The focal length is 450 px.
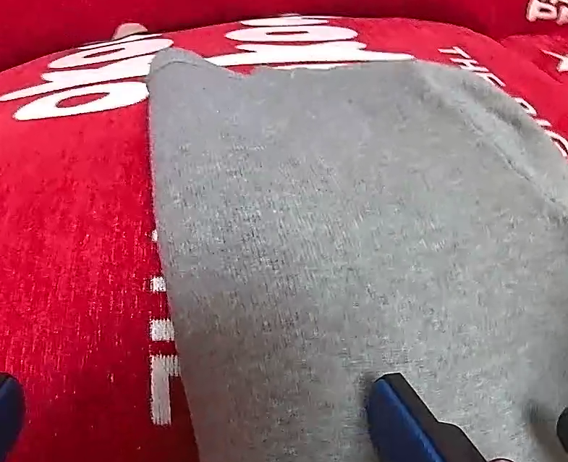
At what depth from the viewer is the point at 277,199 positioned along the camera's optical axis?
17.4 cm

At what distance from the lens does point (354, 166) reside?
0.635 feet

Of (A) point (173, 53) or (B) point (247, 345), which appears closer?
(B) point (247, 345)

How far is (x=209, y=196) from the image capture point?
17.2 centimetres

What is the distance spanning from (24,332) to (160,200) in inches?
3.50

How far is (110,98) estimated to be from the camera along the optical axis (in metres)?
0.328

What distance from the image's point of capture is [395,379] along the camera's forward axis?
0.111 metres

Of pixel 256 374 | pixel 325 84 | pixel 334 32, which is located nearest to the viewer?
pixel 256 374

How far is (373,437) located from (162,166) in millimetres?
139

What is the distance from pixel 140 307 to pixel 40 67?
37.5 centimetres

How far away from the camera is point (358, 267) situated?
0.154 metres

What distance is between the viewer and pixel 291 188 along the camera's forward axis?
0.179 meters

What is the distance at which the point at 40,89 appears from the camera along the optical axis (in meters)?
0.363

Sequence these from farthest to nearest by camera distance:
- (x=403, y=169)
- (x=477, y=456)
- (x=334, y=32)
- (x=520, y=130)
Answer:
(x=334, y=32)
(x=520, y=130)
(x=403, y=169)
(x=477, y=456)

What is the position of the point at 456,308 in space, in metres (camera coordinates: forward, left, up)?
(0.147, -0.061, -0.026)

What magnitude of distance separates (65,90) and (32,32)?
0.511 feet

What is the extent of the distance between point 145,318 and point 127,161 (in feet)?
0.373

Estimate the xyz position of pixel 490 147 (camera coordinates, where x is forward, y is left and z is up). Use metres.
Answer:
(0.205, -0.105, 0.042)

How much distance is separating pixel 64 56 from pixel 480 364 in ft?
1.653

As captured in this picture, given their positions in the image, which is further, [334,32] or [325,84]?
[334,32]

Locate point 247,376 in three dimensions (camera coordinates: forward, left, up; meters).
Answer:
(0.130, 0.010, -0.044)

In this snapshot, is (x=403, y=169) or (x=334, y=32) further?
(x=334, y=32)

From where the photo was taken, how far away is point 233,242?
0.520 ft
